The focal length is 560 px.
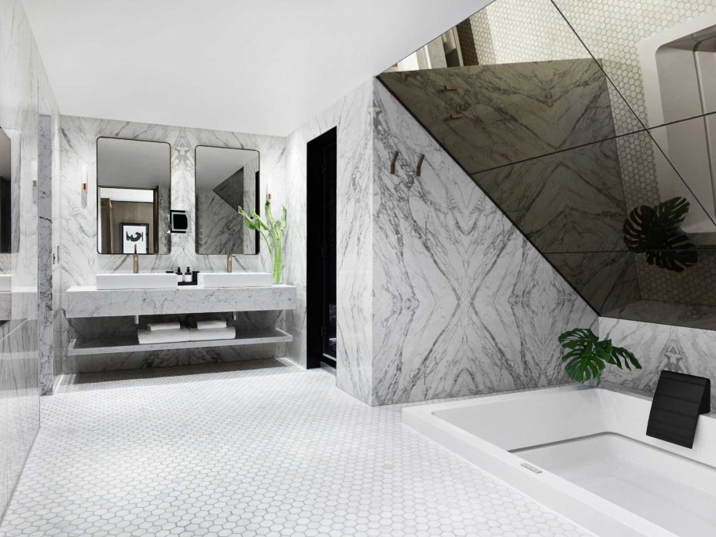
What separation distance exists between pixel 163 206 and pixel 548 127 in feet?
10.5

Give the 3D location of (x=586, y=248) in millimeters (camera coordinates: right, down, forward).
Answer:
(1458, -126, 3580)

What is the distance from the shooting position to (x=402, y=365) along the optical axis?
3.60 metres

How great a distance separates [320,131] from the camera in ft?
14.1

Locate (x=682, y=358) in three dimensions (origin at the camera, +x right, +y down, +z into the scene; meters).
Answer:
(2.06, 0.57, 3.58)

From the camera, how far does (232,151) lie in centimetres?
494

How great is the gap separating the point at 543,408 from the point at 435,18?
2.21 meters

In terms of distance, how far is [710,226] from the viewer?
8.65 feet

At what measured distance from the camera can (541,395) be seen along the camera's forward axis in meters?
3.27

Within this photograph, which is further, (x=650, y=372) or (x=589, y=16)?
(x=650, y=372)

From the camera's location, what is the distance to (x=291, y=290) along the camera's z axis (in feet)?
14.9

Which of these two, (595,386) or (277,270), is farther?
(277,270)

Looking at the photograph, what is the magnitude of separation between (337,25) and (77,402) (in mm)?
2807

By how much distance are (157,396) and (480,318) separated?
2.27 meters

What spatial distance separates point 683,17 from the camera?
6.41ft

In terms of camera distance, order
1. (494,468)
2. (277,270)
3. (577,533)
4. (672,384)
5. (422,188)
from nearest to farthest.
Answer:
(577,533)
(494,468)
(672,384)
(422,188)
(277,270)

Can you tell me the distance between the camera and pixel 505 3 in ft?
8.04

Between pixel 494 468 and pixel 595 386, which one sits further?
pixel 595 386

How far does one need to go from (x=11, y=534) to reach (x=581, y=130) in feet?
9.51

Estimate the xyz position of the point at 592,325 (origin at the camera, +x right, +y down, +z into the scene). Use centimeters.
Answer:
(179, 44, 430)

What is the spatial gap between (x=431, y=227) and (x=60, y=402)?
2.66 meters

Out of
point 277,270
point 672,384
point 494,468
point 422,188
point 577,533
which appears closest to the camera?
point 577,533

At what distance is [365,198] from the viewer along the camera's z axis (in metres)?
3.56
